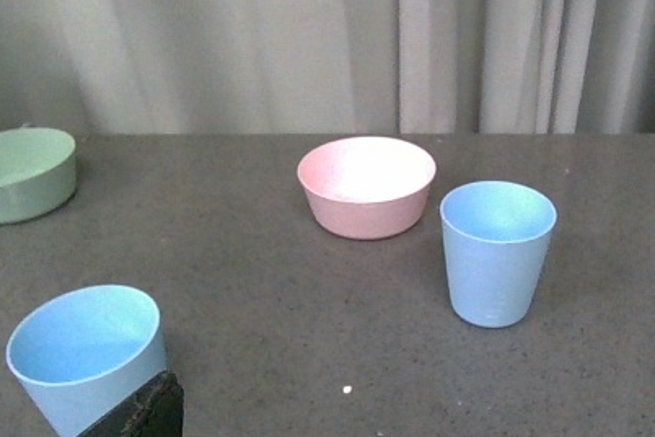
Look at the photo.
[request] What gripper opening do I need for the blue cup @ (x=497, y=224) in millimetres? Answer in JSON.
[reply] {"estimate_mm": 65}
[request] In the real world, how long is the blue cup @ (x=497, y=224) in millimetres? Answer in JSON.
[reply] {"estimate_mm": 104}
